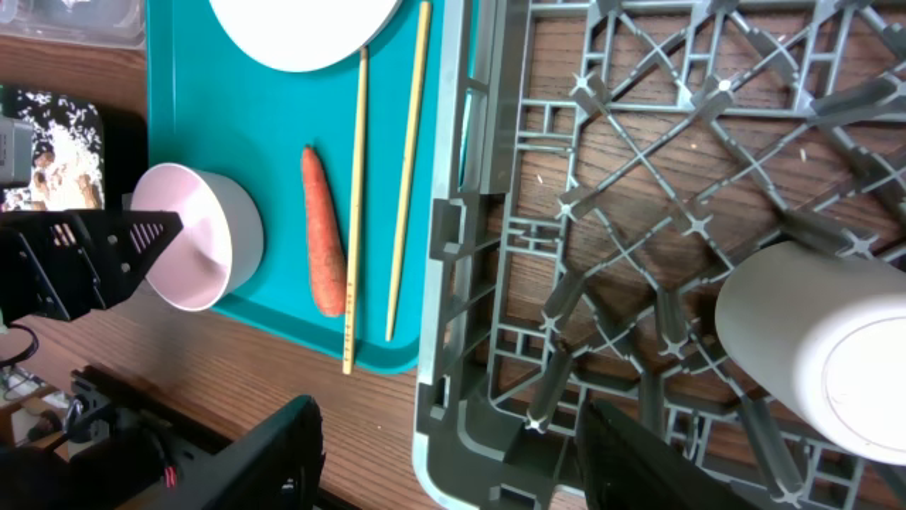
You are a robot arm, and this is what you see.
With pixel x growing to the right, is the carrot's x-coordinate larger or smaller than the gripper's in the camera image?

Smaller

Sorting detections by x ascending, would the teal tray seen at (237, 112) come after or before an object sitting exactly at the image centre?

Before

